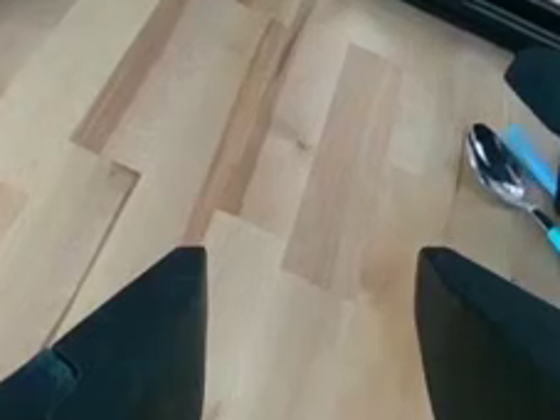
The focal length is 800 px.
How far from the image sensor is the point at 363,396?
39.8 centimetres

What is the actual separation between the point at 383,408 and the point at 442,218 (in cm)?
14.2

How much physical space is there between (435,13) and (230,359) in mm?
368

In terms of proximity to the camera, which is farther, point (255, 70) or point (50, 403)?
point (255, 70)

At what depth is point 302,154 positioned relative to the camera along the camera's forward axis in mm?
484

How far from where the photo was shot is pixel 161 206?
16.60 inches

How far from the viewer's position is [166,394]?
0.256 feet

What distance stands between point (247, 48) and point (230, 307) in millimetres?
200

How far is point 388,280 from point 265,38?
0.193 metres

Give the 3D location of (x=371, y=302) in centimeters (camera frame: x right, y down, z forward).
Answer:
(4.8, 4.9, 43.5)

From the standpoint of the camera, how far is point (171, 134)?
455mm

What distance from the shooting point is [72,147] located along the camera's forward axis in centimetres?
42.4

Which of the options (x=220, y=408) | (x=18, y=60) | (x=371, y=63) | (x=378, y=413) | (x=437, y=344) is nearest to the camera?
(x=437, y=344)

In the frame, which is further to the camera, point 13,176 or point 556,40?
point 556,40

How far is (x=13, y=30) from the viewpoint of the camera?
458 millimetres

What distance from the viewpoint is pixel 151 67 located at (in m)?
0.482

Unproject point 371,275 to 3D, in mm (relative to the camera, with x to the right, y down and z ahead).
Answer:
(49, 35, 446)

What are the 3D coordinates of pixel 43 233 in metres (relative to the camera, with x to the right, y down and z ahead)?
(-0.116, 0.011, 0.386)

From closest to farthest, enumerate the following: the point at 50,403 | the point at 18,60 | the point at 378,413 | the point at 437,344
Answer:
the point at 50,403 → the point at 437,344 → the point at 378,413 → the point at 18,60

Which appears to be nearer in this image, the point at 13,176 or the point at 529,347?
the point at 529,347

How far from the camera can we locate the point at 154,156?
440 millimetres

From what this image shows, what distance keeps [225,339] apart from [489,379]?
0.311 meters

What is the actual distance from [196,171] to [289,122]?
0.267 ft
